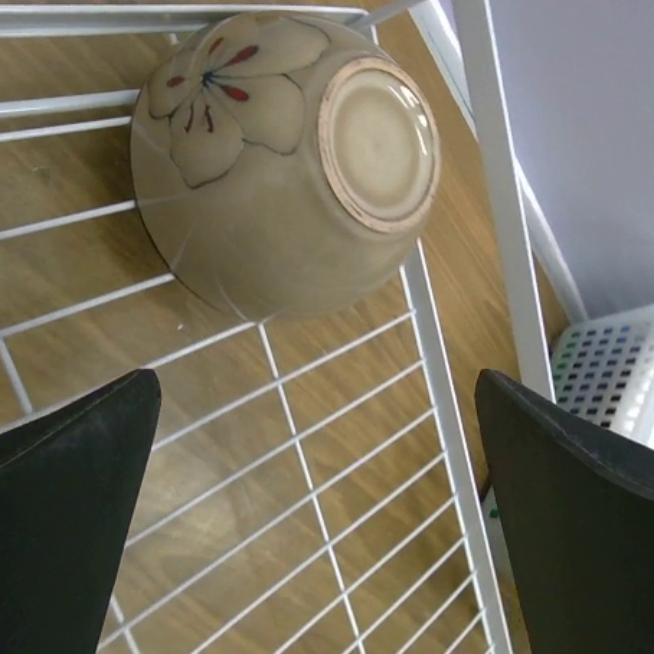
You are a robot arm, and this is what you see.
true width of the taupe bowl at (285, 157) = 9.9 centimeters
